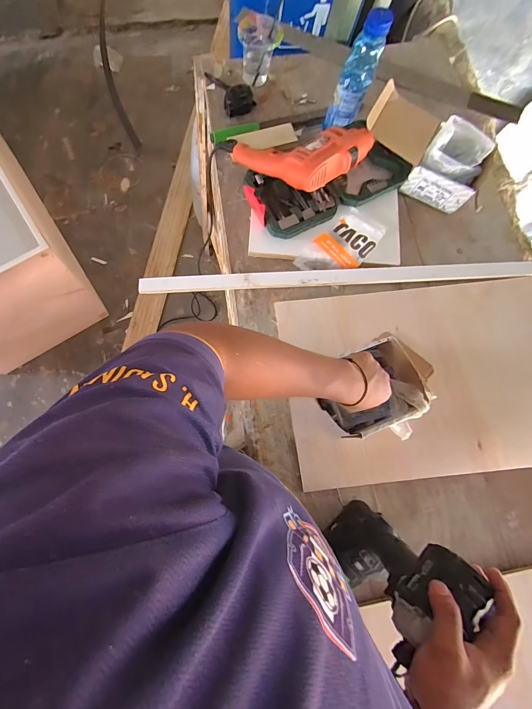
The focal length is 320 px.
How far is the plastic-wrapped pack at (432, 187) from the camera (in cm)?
64.6
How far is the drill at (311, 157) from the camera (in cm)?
61.7
